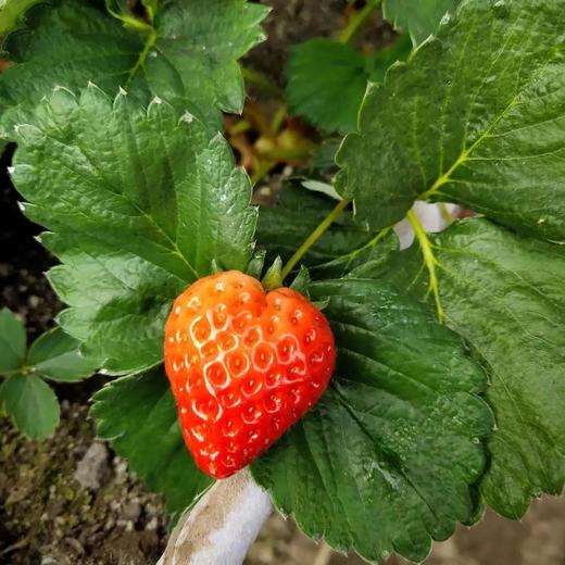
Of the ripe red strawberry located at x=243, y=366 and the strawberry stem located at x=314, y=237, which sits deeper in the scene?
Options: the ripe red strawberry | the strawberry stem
the strawberry stem
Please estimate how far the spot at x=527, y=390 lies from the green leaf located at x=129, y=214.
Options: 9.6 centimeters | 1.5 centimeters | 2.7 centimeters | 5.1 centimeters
9.6 centimeters
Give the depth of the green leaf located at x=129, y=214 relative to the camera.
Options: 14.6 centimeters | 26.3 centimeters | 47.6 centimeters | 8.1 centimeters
26.3 centimeters
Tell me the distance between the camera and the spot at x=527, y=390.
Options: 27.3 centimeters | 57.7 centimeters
27.3 centimeters
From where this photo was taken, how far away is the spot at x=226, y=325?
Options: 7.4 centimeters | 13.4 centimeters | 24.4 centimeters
24.4 centimeters
